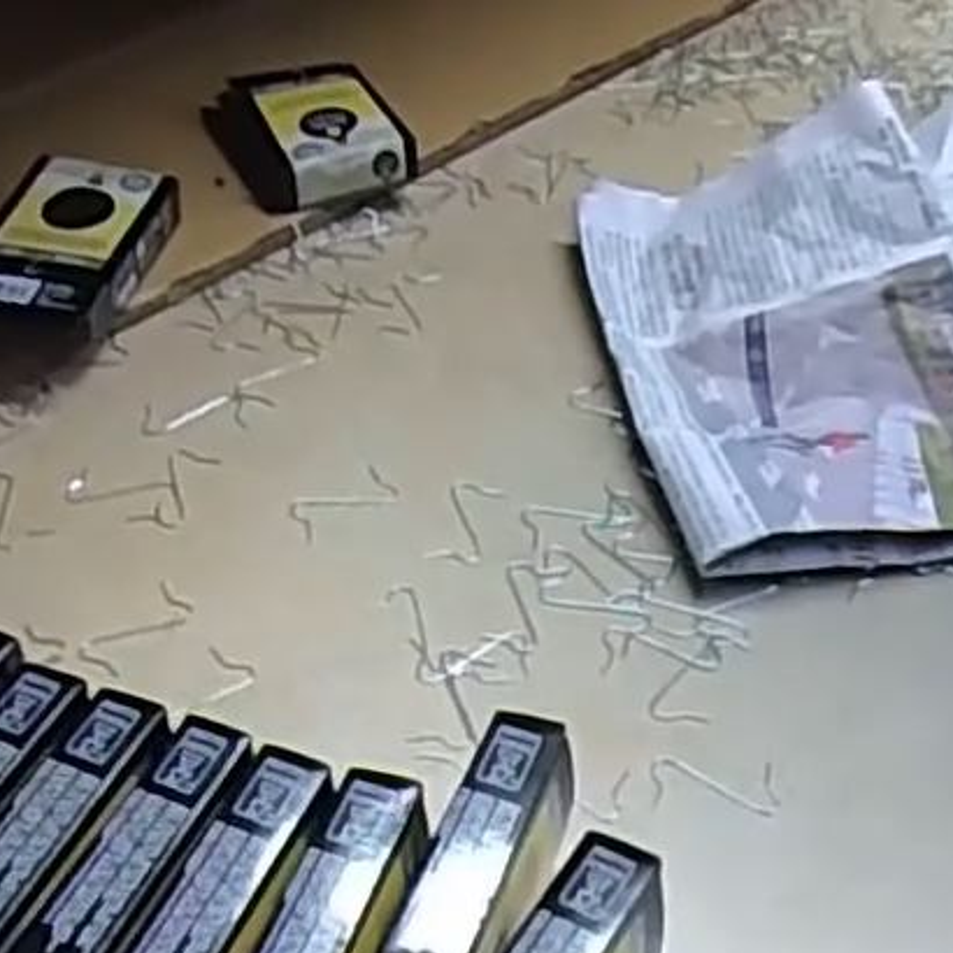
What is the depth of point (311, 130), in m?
0.59
